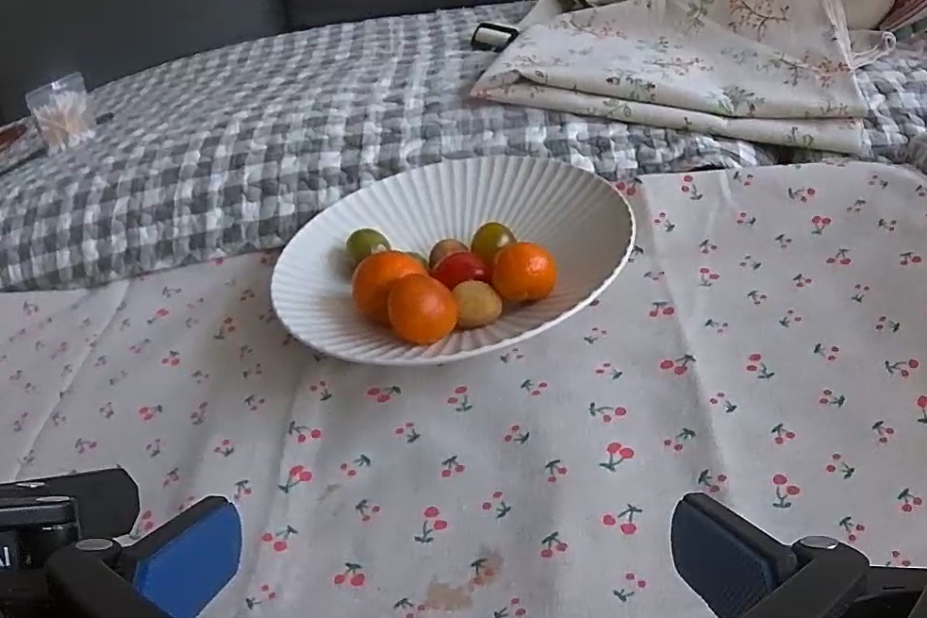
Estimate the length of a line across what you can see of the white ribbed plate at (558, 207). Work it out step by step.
Actual size ≈ 21.3 cm
Edge pixels: (273, 305), (632, 215)
Apparent size = √((632 - 273)² + (305 - 215)²) = 370 px
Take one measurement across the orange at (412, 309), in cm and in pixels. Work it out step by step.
Actual size ≈ 3.5 cm
Edge pixels: (387, 309), (456, 309)
Apparent size = 456 - 387 = 69 px
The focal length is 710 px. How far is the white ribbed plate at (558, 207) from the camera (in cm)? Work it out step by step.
Depth = focal length × actual size / apparent size = 710 × 21.3 / 370 = 40.9 cm
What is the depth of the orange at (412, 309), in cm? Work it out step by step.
Depth = focal length × actual size / apparent size = 710 × 3.5 / 69 = 36.0 cm
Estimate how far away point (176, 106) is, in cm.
70.9
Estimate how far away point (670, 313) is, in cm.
38.0
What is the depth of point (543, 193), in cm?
45.6
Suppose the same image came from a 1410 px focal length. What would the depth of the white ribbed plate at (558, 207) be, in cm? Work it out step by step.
Depth = focal length × actual size / apparent size = 1410 × 21.3 / 370 = 81.2 cm
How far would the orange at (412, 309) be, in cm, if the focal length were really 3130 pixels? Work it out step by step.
Depth = focal length × actual size / apparent size = 3130 × 3.5 / 69 = 158.8 cm
